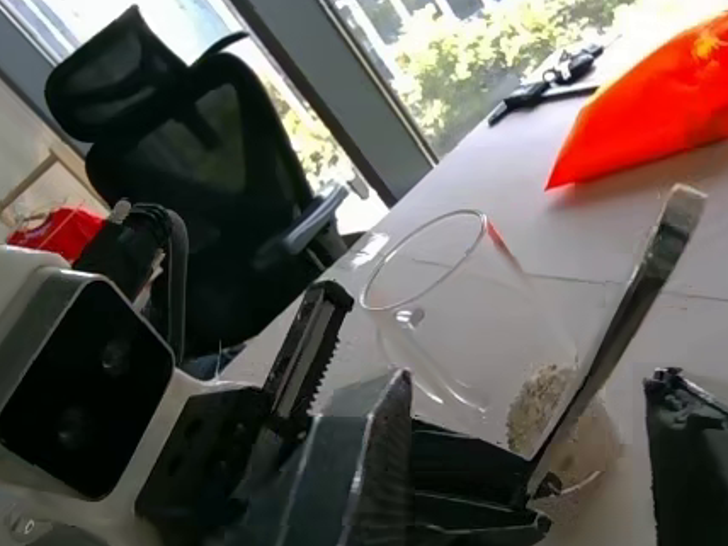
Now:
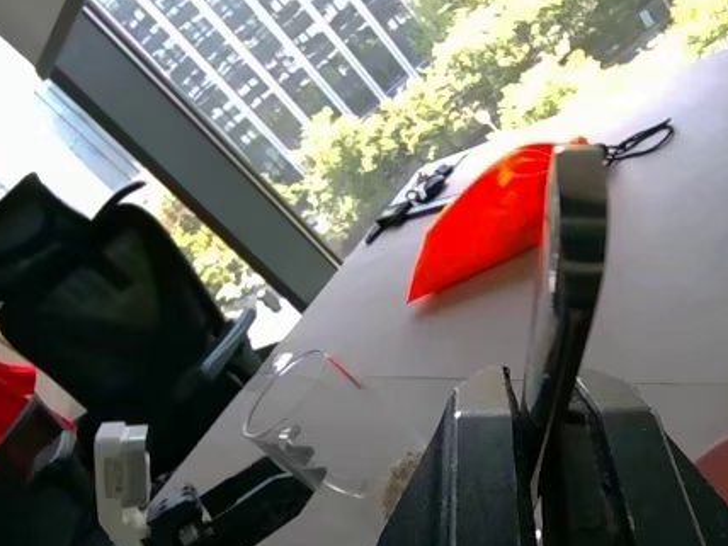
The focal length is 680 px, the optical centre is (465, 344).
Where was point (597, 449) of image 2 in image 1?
on the gripper
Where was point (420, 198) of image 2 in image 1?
[562, 78]
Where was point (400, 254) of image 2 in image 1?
[532, 138]
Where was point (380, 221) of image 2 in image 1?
[508, 101]
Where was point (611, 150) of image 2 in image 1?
out of view
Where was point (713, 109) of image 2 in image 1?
out of view
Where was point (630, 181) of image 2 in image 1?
out of view
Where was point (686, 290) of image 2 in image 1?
out of view
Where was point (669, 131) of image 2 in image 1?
out of view
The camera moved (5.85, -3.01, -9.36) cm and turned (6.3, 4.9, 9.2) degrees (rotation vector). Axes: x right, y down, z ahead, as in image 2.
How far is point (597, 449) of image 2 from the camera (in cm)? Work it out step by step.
In image 1: it moves with the camera, so can't triangulate
Estimated depth ≈ 7.2 cm
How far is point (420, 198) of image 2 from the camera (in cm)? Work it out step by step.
In image 1: (562, 78)
Lens distortion: small
Corrected for the turn = (562, 78) rotated by (-6.3, -4.9, -9.2) degrees = (465, 155)
Parallax in x = 465 - 420 = 45 px
Pixels from centre = 465 - 465 = 0 px
Depth = (focal length * move right - pixels from centre * move ahead) / parallax = (680 * 5.85 - 0 * (-9.36)) / 45 = (3978 - 0) / 45 = 3978 / 45 = 88.4 cm
